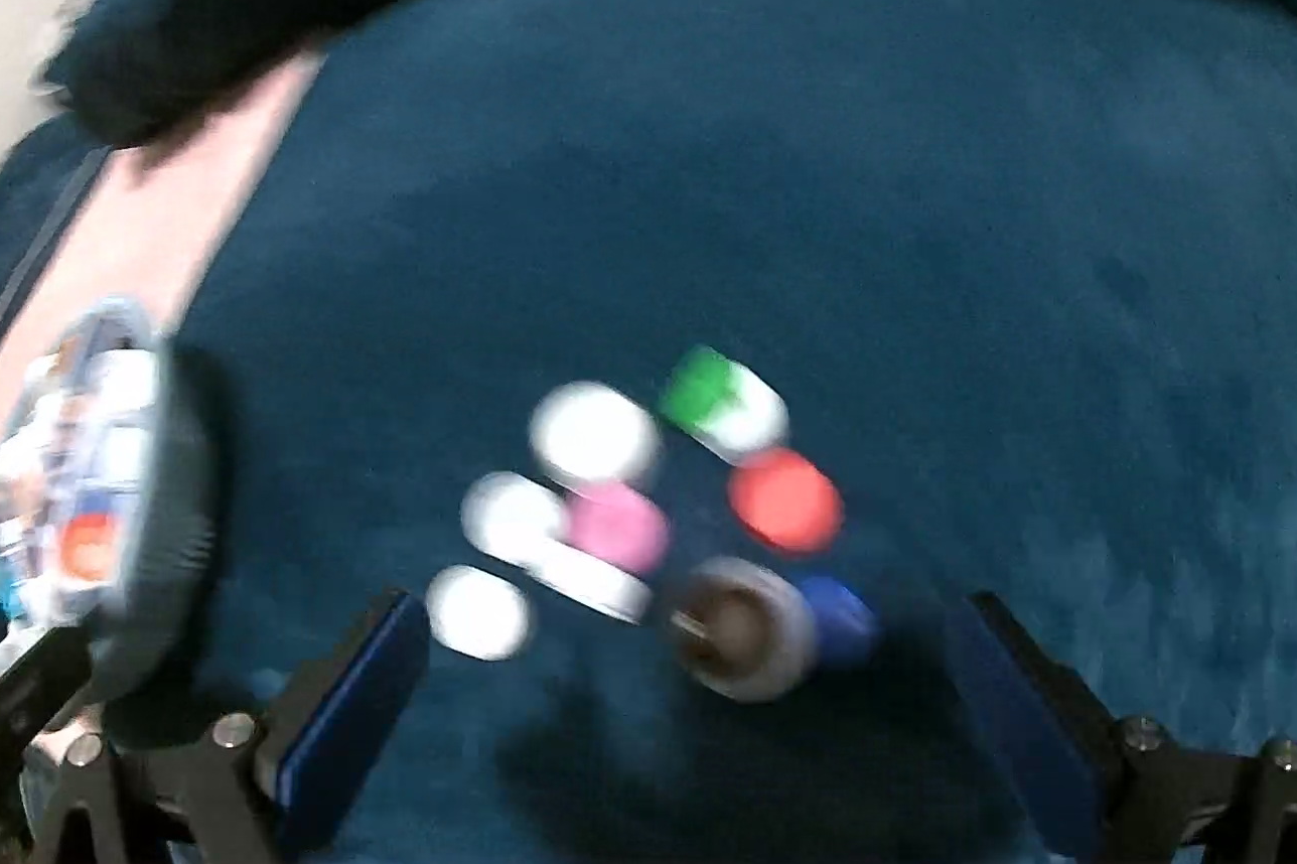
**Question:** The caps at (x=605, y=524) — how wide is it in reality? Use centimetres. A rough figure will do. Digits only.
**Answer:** 4

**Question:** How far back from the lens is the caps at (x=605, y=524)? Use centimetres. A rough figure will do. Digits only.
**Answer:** 20

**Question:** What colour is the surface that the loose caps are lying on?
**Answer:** The surface is dark blue.

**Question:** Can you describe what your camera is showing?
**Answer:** A blurry view between two gripper jaws shows a cluster of small, cap-like objects in several colours on a dark surface, with a container full of more items at the left.

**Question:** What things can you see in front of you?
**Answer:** Colourful caps, a filled container, gripper jaws

